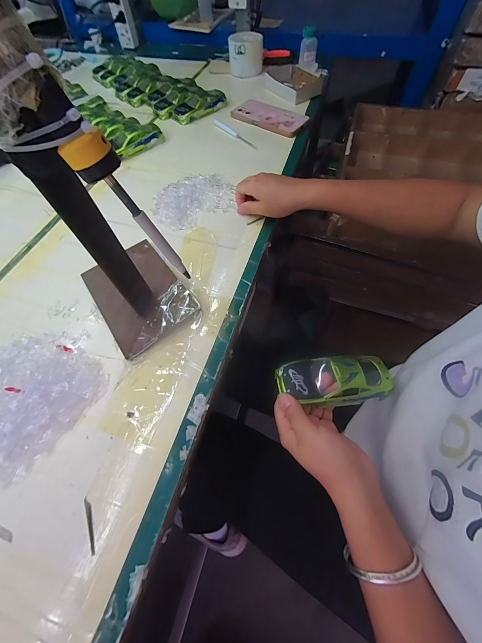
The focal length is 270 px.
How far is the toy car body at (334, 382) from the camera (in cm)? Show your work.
Opposite edges: (277, 389), (391, 375)
Physical span parallel to the image plane ≈ 13.1 cm
Span in pixels = √((391 - 277)² + (389 - 375)²) = 115 px
Depth = focal length · physical span / span in pixels = 270 · 13.1 / 115 = 30.8 cm
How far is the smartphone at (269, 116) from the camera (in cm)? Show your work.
Opposite edges: (235, 108), (302, 128)
Physical span parallel to the image plane ≈ 15.1 cm
Span in pixels = √((302 - 235)² + (128 - 108)²) = 70 px
Depth = focal length · physical span / span in pixels = 270 · 15.1 / 70 = 58.2 cm
